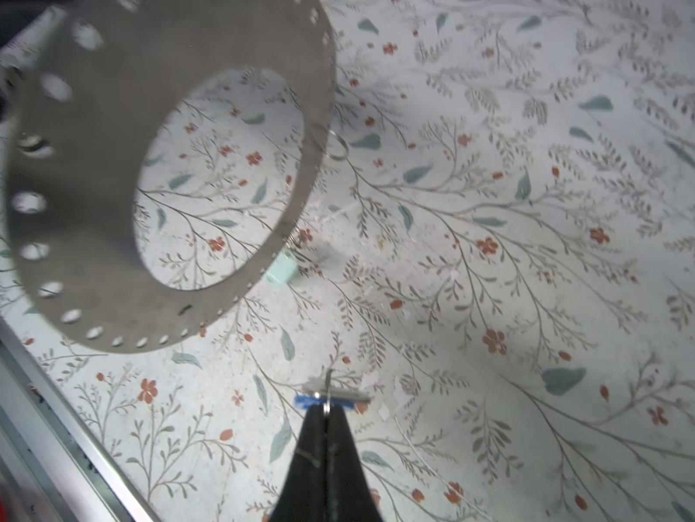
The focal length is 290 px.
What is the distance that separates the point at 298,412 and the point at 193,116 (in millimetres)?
322

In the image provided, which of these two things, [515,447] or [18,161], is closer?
[18,161]

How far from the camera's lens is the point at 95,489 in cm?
22.2

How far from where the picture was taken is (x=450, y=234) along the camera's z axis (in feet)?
0.89

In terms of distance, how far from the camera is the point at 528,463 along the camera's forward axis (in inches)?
8.54

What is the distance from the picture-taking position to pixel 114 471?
0.23 meters

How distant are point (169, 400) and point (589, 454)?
1.041 feet

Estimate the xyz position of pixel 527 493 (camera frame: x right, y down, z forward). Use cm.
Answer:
(12.2, 14.7, 21.2)

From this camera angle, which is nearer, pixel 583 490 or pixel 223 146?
pixel 583 490

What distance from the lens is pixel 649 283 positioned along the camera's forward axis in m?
0.25

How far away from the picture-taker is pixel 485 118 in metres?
0.30

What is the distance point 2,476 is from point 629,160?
0.60 metres

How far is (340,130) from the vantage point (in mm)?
311

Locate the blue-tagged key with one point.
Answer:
[308,400]

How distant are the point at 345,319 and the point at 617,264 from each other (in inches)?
8.93

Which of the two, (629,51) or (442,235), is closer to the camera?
(442,235)

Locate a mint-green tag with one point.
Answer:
(281, 269)

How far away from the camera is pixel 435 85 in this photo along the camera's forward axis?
1.055ft

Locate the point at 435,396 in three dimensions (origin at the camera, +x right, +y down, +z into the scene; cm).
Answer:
(6.6, 9.7, 23.2)
